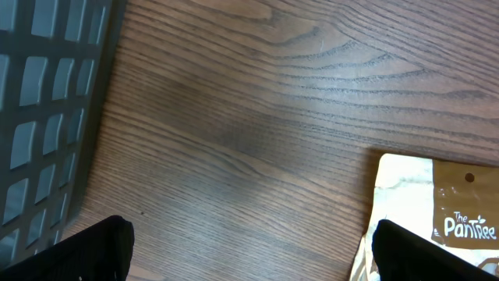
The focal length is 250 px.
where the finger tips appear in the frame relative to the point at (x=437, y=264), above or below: Above.
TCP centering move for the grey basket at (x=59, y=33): 0.104 metres to the left / 0.064 metres up.
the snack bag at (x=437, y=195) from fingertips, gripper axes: 0.163 metres to the right / 0.066 metres down / 0.104 metres forward.
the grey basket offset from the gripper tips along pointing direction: 0.078 metres.
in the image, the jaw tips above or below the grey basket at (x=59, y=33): Below.
